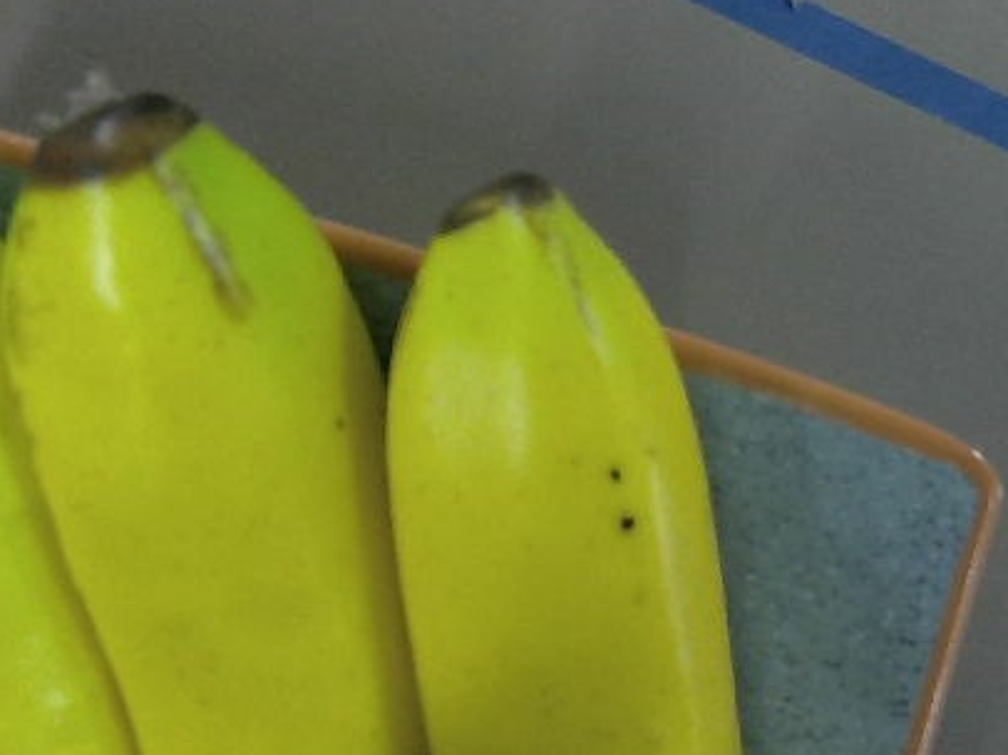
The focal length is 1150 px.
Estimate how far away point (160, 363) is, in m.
0.12
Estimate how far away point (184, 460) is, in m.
0.12
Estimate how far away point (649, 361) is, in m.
0.14
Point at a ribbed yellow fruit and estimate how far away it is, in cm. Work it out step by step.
Location: (559, 572)
Edge pixels: (395, 522), (704, 476)
Apparent size = sqrt((704 - 395)^2 + (522 - 476)^2) = 312 px
Actual size ≈ 3.7 cm
Distance = focal length * actual size / apparent size = 1150 * 3.7 / 312 = 13.6 cm
